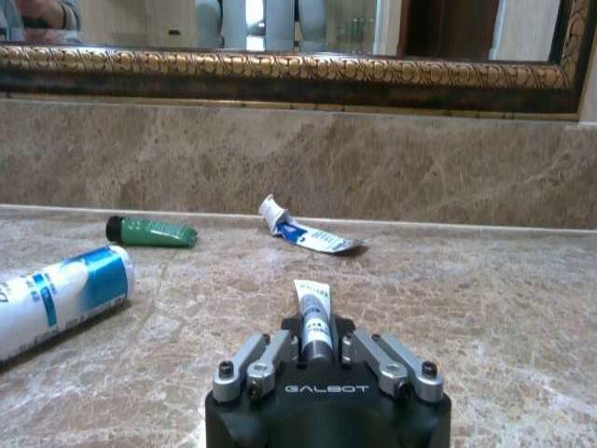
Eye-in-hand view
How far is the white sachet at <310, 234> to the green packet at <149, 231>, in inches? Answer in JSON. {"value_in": 7.6}
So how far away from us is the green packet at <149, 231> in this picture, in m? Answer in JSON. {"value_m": 0.353}
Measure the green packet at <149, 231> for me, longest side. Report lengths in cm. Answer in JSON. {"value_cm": 10.2}
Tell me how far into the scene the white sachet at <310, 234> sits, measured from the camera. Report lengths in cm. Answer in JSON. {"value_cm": 39.4}
